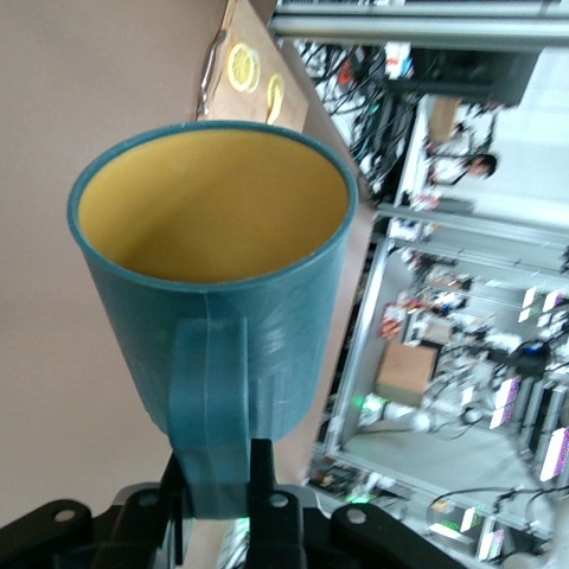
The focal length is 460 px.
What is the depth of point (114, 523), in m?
0.115
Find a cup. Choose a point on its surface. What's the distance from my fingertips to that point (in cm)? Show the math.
Where the fingertips would meet: pixel (223, 463), depth ≈ 16.4 cm
Cup: pixel (210, 225), depth ≈ 17.3 cm
Forward = object depth - fingertip depth = 17.3 - 16.4 = 0.9 cm
Right of the fingertips ≈ -0.6 cm
Down from the fingertips ≈ -8.6 cm
Distance = sqrt(forward^2 + right^2 + down^2) = sqrt(0.9^2 + (-0.6)^2 + (-8.6)^2) = 8.7 cm
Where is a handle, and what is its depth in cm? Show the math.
Position in the image: (208, 408)
Edge pixels: (168, 417), (248, 417)
Apparent size = 248 - 168 = 80 px
Physical size ≈ 1.7 cm
Distance from the camera = focal length * physical size / apparent size = 460 * 1.7 / 80 = 9.8 cm
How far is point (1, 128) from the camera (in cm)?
37.2
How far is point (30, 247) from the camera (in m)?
0.422
